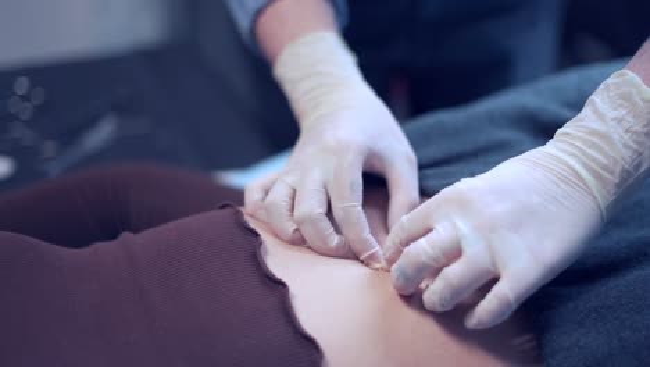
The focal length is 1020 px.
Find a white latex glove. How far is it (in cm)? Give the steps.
Position in the image: (332, 155)
Edges: (327, 32), (338, 255)
Size in pixels = sqrt((338 - 327)^2 + (255 - 32)^2) = 223 px
True size ≈ 18.5 cm
Distance = focal length * true size / size in pixels = 1020 * 18.5 / 223 = 84.6 cm
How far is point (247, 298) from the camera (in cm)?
71.8
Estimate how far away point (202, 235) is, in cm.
74.7
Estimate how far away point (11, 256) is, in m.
0.71
